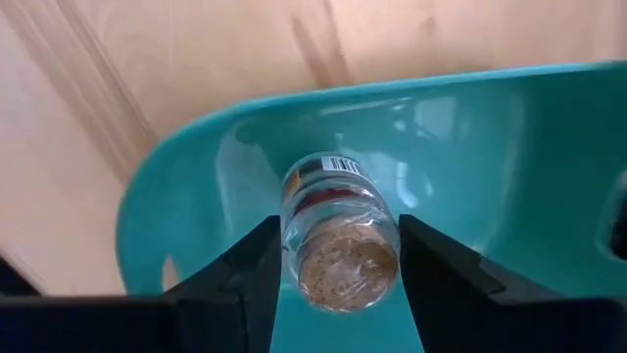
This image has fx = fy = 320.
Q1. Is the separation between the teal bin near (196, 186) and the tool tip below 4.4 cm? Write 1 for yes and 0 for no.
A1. 0

